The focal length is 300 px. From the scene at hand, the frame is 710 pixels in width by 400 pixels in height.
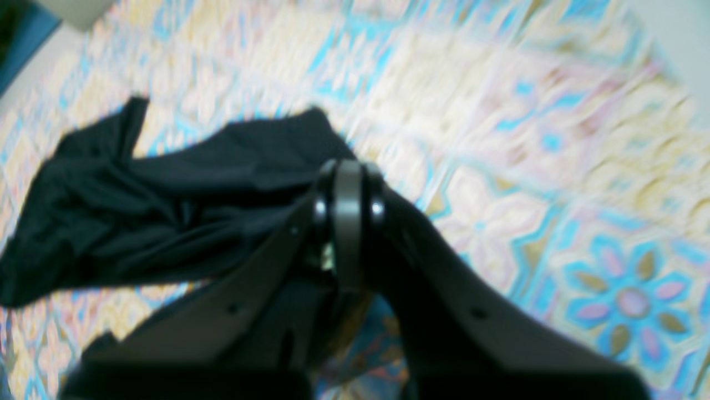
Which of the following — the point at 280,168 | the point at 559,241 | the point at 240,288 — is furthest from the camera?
the point at 280,168

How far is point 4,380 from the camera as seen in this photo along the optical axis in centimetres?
34.3

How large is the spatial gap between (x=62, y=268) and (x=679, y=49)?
0.551m

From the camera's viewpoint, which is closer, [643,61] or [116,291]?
[643,61]

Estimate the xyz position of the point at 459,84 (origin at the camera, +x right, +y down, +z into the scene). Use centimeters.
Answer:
(8.5, -9.4, 24.6)

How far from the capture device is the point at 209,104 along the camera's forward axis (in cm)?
36.1

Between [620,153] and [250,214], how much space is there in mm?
265

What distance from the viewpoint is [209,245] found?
0.251 m

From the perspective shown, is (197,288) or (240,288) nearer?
(240,288)

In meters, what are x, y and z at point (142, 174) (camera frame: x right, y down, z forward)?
(-0.207, -0.026, 0.294)

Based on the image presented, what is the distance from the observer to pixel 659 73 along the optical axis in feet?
0.641

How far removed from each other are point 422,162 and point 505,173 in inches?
2.34

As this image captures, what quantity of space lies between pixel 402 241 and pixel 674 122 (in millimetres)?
221

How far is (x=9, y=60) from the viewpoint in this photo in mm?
689

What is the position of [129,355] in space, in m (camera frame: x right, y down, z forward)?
(-0.034, 0.023, 0.045)

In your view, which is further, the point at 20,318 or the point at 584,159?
the point at 20,318

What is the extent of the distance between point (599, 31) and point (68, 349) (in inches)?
22.39

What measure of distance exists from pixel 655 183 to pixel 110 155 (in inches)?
20.97

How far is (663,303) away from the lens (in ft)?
0.536

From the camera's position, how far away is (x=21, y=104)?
58.0 cm

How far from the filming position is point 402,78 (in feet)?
0.880

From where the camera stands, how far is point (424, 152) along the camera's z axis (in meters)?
0.241

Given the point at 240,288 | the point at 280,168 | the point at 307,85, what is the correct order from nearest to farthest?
the point at 240,288, the point at 280,168, the point at 307,85
